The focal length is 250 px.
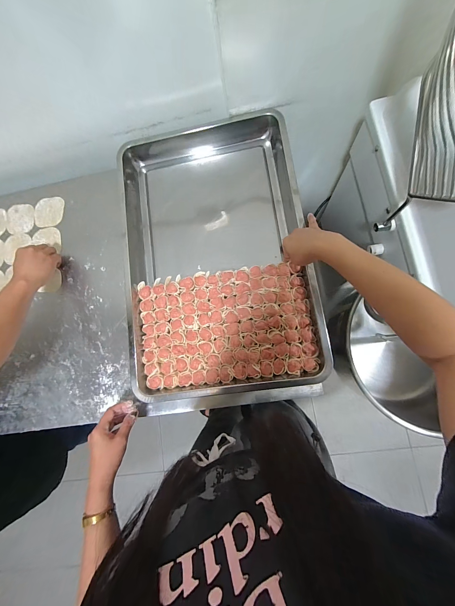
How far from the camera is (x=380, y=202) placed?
51.2 cm

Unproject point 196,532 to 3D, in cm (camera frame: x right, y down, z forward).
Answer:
(-2.6, 19.0, 20.4)

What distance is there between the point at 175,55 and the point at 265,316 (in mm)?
526

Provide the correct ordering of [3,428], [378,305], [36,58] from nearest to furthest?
[378,305] → [36,58] → [3,428]

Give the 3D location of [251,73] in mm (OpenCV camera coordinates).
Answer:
(50, -475, 513)

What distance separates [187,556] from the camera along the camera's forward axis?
19.0 cm

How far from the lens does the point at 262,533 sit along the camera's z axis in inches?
7.16

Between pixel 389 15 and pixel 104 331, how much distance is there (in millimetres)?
815

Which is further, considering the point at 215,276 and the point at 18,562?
the point at 18,562

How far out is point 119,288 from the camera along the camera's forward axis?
582mm

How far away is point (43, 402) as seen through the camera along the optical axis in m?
0.56

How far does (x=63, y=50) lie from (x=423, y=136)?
621mm

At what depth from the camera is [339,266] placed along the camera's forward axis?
0.36 meters

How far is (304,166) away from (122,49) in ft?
1.83

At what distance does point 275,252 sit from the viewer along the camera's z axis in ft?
1.79

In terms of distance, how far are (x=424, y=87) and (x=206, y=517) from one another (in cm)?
56.0

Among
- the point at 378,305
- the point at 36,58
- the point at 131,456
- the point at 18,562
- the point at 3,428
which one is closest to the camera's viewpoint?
the point at 378,305

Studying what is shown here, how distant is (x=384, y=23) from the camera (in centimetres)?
44.6

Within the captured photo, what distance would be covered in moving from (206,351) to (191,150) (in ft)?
1.67

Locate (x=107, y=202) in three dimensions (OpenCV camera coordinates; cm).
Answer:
(-28.4, -23.8, 58.8)

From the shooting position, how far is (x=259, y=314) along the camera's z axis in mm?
501

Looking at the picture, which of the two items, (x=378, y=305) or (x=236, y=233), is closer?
(x=378, y=305)

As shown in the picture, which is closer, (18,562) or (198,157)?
(198,157)
